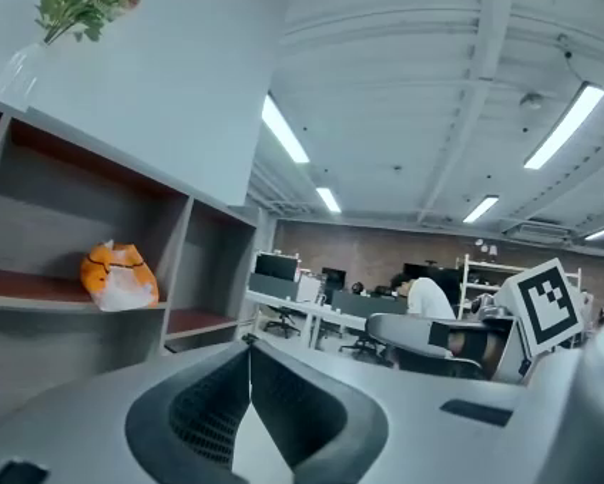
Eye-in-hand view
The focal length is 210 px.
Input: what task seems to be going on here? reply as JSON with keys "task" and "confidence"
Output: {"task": "moving the gripper near a shelf, possibly to pick or place an item", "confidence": "low"}
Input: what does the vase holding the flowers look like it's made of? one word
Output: Glass
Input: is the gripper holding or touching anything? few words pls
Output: Nothing, it looks empty
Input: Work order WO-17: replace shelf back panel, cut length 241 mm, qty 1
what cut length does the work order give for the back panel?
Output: The work order gives a cut length of 241 mm.
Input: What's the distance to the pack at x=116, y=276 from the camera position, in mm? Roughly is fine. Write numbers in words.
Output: two hundred twenty-four millimetres
